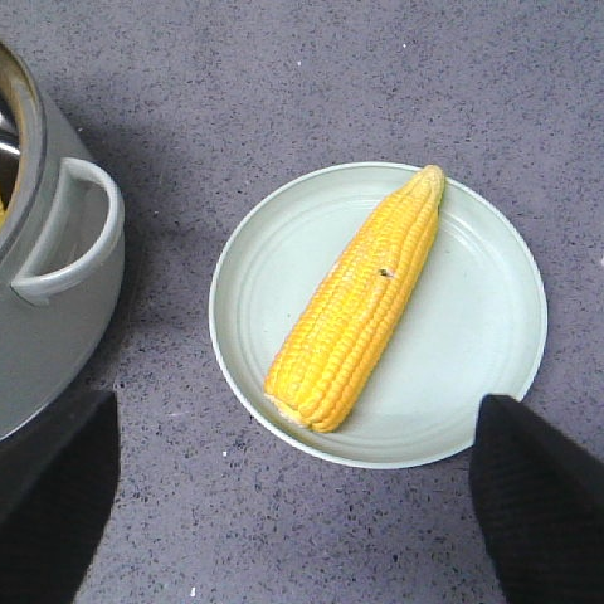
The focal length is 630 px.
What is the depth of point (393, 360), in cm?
37.0
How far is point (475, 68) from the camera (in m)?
0.480
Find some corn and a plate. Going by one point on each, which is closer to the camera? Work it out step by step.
Corn: at (322, 365), depth ~ 32.7 cm
Plate: at (468, 340), depth ~ 37.0 cm
Depths: 32.7 < 37.0
Closer to the camera: corn
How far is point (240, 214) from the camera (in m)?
0.433
